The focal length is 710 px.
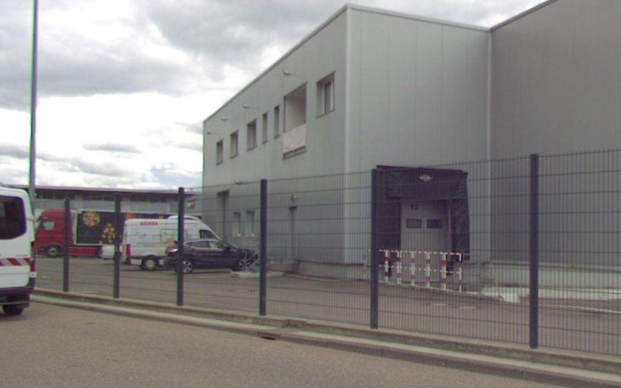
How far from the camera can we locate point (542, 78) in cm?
2378

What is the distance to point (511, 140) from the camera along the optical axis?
83.7ft

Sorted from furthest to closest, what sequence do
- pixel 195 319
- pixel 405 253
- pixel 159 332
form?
1. pixel 405 253
2. pixel 195 319
3. pixel 159 332

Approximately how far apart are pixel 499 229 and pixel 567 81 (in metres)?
6.41

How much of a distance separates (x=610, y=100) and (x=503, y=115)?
596cm

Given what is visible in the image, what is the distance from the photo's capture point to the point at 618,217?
19.9 m

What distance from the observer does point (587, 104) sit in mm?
21521

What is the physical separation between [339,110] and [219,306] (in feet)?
41.9

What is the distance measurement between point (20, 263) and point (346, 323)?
5607 mm

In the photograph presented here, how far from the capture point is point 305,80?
2965cm

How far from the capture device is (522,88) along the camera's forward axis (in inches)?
975

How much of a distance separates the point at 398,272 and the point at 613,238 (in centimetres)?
675

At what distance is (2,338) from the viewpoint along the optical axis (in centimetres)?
1124

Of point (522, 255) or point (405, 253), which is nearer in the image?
point (522, 255)

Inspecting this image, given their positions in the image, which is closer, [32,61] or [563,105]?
[32,61]

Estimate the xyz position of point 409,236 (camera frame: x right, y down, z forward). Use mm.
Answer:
(3768, 1535, 26222)

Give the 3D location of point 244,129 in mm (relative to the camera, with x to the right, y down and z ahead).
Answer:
(-3445, -3451, 40138)

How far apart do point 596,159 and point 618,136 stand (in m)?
1.16

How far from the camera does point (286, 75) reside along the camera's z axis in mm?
32356

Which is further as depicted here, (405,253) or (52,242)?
(405,253)

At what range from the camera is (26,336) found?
36.7 ft

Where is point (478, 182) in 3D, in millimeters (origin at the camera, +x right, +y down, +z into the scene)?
(6514, -447, 26692)

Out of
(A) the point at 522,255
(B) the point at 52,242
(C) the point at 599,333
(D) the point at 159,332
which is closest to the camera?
(C) the point at 599,333
